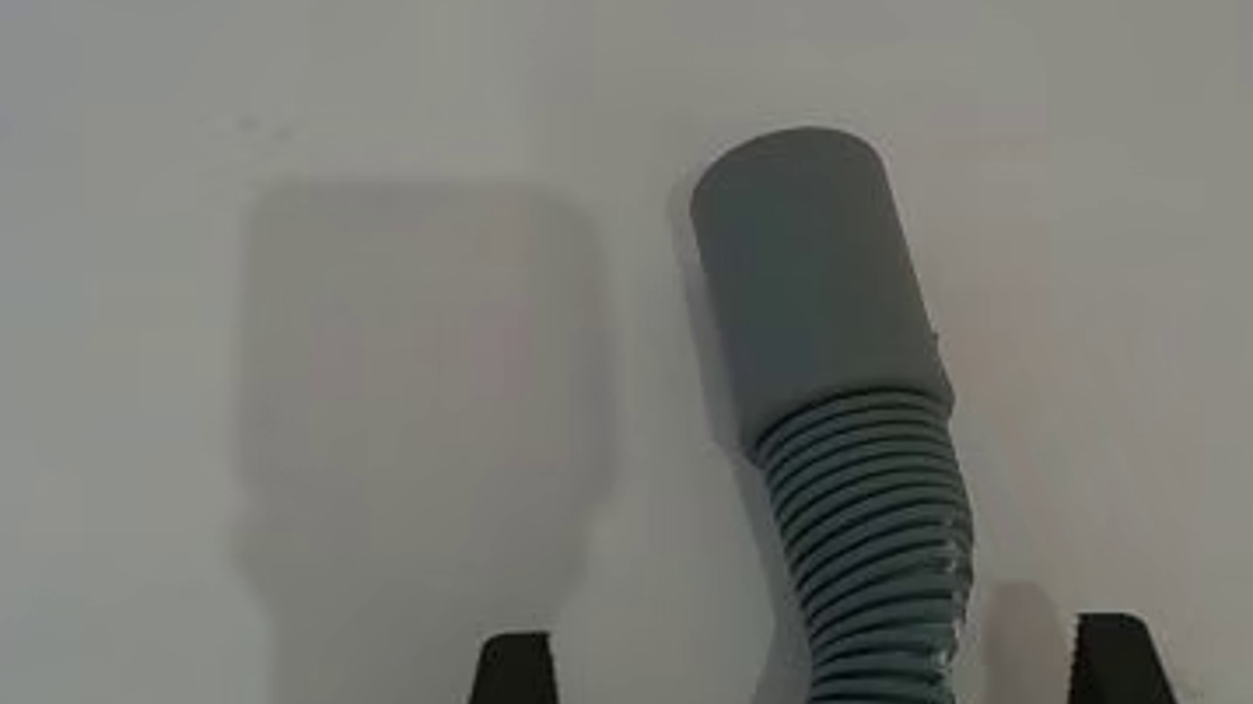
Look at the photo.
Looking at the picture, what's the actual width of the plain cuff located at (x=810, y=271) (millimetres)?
It's about 28 millimetres across.
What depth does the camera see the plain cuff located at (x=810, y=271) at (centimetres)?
Roughly 18.2 centimetres from the viewpoint.
